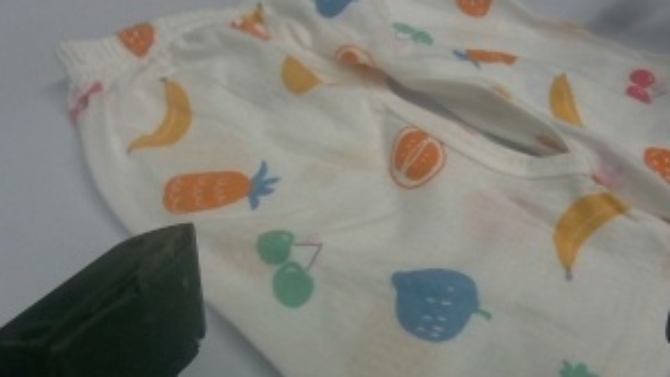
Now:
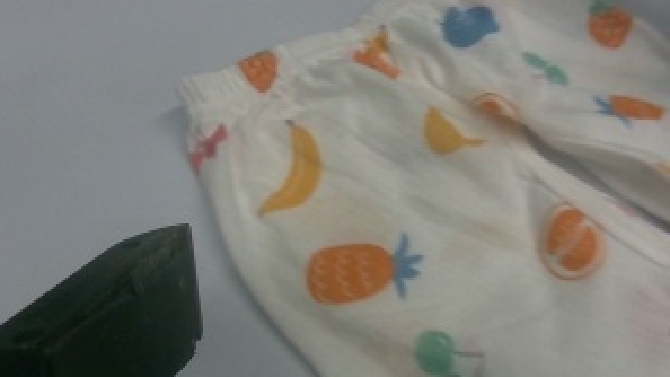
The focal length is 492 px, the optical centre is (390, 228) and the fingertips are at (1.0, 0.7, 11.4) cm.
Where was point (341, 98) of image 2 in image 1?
[213, 58]
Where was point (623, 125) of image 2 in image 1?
[474, 67]
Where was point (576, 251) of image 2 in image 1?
[418, 163]
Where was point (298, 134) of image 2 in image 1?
[172, 88]
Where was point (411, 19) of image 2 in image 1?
out of view
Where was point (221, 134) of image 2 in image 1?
[96, 89]
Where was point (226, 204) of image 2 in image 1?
[96, 143]
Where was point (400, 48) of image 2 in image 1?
[272, 19]
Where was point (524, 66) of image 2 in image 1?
[387, 28]
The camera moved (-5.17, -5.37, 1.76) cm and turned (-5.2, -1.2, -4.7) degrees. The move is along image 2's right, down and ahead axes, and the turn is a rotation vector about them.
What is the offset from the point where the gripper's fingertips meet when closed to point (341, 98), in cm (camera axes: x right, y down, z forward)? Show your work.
Same point in image 1: (213, 58)
Lens distortion: small
With the camera's turn undone = (213, 58) rotated by (5.2, 1.2, 4.7) degrees = (235, -6)
Parallax in x = 235 - 341 = -106 px
Pixels from centre = 235 - 390 = -155 px
Depth = (focal length * move right - pixels from centre * move ahead) / parallax = (492 * (-5.17) - (-155) * 1.76) / (-106) = (-2543.64 - (-272.8)) / (-106) = -2270.84 / (-106) = 21.4 cm
Right of the camera = (x - centre x) * depth / focal length = (341 - 390) * 21.4 / 492 = -2.1 cm
Down from the camera = (y - centre y) * depth / focal length = (98 - 228) * 21.4 / 492 = -5.7 cm
From the fingertips = (right, down, depth) - fingertips = (-2.1, -5.7, 21.4) - (1.0, 0.7, 11.4) = (-3.1, -6.4, 10.0) cm
Between the fingers? no
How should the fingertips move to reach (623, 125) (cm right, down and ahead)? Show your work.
Same point in image 1: (474, 67)
Lens distortion: small
With the camera's turn undone = (474, 67) rotated by (5.2, 1.2, 4.7) degrees = (503, 23)
Parallax in x = 503 - 623 = -120 px
Pixels from centre = 503 - 390 = 113 px
Depth = (focal length * move right - pixels from centre * move ahead) / parallax = (492 * (-5.17) - 113 * 1.76) / (-120) = (-2543.64 - 198.88) / (-120) = -2742.52 / (-120) = 22.9 cm
Right of the camera = (x - centre x) * depth / focal length = (623 - 390) * 22.9 / 492 = 10.8 cm
Down from the camera = (y - centre y) * depth / focal length = (125 - 228) * 22.9 / 492 = -4.8 cm
From the fingertips = (right, down, depth) - fingertips = (10.8, -4.8, 22.9) - (1.0, 0.7, 11.4) = (9.8, -5.5, 11.5) cm
Between the fingers? no
